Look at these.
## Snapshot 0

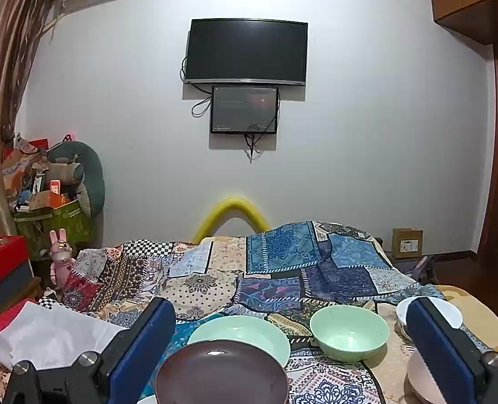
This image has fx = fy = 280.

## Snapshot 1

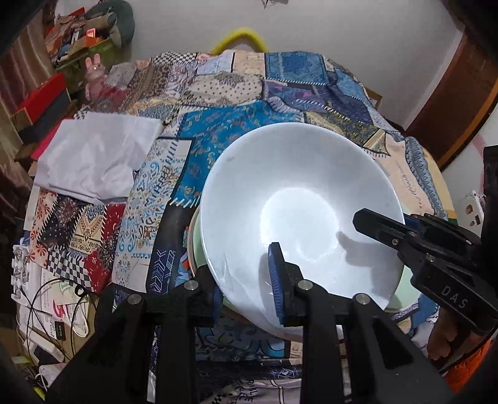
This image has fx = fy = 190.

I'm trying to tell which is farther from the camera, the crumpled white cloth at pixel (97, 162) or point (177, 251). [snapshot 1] The crumpled white cloth at pixel (97, 162)
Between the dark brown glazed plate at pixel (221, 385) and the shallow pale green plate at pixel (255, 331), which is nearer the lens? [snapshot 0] The dark brown glazed plate
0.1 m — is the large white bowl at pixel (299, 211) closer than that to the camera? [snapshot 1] Nope
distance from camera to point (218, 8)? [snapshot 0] Approx. 1.52 m
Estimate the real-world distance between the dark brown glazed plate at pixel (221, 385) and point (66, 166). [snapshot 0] Approx. 1.69 m
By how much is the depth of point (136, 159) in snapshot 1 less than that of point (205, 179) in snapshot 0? 1.33 m
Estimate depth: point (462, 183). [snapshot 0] Approx. 1.82 m
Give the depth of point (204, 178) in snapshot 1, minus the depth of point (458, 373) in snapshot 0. 0.20 m
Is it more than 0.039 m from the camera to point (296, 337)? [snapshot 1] Yep
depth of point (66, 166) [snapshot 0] Approx. 1.50 m
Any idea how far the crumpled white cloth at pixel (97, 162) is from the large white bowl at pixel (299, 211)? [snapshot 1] Approx. 0.54 m
